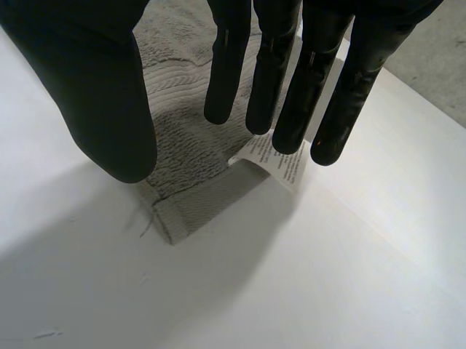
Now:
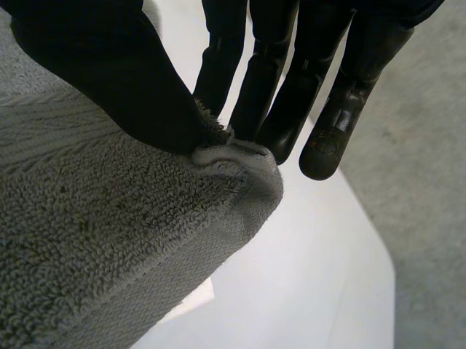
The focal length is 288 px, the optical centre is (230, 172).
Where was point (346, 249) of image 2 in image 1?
[459, 150]
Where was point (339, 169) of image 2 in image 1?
[419, 95]
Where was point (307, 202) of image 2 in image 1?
[409, 118]
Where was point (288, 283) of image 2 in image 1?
[428, 169]
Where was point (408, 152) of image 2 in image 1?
out of view
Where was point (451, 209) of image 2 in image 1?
out of view
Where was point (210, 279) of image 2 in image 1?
[378, 163]
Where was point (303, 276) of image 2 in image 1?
[437, 166]
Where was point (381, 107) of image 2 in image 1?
[445, 21]
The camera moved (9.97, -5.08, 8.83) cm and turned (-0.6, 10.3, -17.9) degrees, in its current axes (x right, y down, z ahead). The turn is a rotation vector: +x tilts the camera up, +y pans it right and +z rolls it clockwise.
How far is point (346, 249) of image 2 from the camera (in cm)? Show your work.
In image 1: (459, 150)
Lens distortion: small
Without the rotation = (459, 150) rotated by (0.6, -10.3, 17.9) degrees = (382, 206)
Disparity in y = 206 - 249 = -43 px
Pixels from centre = 206 - 172 = 34 px
Depth = (focal length × move down - pixels from centre × move ahead) / disparity = (288 × (-5.08) - 34 × 8.83) / (-43) = (-1463.04 - 300.22) / (-43) = -1763.26 / (-43) = 41.0 cm
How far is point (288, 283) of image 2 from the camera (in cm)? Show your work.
In image 1: (428, 169)
Lens distortion: small
Without the rotation = (428, 169) rotated by (0.6, -10.3, 17.9) degrees = (353, 214)
Disparity in y = 214 - 283 = -69 px
Pixels from centre = 214 - 172 = 42 px
Depth = (focal length × move down - pixels from centre × move ahead) / disparity = (288 × (-5.08) - 42 × 8.83) / (-69) = (-1463.04 - 370.86) / (-69) = -1833.9 / (-69) = 26.6 cm
